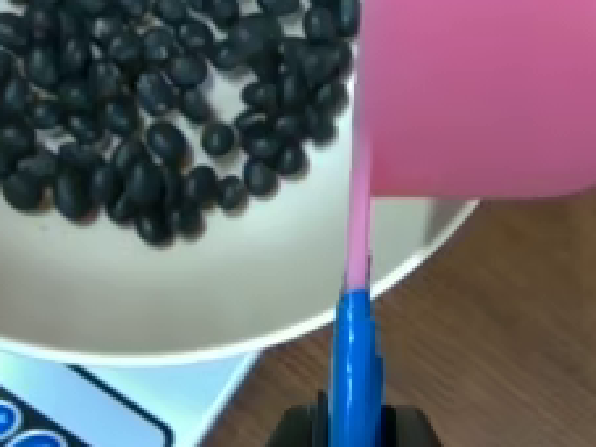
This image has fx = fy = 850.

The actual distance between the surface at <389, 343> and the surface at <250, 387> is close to 4.5 cm.
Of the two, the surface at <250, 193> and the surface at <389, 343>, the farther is the surface at <389, 343>.
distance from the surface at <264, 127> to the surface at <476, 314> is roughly 10.2 cm
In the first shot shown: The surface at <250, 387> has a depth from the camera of 26.3 cm.
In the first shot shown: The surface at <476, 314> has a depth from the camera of 27.6 cm.
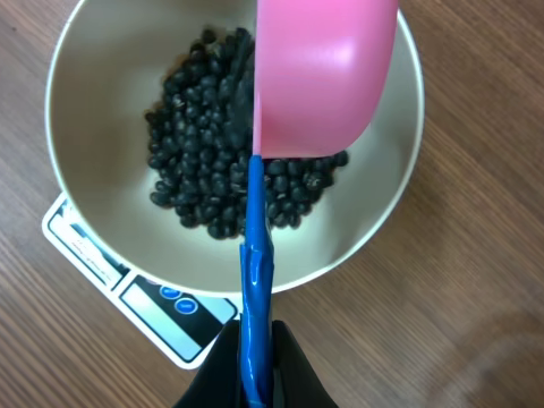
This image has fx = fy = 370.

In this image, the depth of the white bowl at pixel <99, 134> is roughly 19.1 cm.
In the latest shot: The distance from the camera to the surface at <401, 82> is 16.4 cm.
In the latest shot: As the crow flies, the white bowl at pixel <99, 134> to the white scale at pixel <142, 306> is 12.2 cm.
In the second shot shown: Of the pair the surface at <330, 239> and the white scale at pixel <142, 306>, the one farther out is the white scale at pixel <142, 306>.
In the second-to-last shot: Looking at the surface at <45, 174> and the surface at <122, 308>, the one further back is the surface at <45, 174>.
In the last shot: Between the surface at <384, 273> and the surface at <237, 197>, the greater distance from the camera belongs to the surface at <384, 273>.
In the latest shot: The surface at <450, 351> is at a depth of 25.5 cm.
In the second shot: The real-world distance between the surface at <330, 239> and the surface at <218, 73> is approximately 11.8 cm.
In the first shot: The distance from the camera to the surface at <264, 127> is 22.1 cm.
